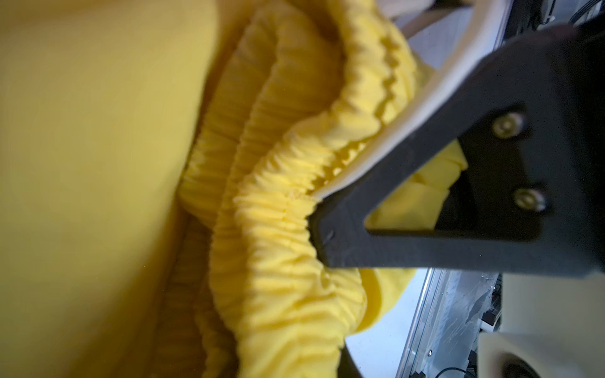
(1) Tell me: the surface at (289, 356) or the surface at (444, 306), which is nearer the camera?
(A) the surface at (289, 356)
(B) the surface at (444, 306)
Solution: A
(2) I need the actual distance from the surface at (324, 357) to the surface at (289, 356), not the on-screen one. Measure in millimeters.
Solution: 10mm
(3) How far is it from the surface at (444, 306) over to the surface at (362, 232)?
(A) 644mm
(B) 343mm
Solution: B
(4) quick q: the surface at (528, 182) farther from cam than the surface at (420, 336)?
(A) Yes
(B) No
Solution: B
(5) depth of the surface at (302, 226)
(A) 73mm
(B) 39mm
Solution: A
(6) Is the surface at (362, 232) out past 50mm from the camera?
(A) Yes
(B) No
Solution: A
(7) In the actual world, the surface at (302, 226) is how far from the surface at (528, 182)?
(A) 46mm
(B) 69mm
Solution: B
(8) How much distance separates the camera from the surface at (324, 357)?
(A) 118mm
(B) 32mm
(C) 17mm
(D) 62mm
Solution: D
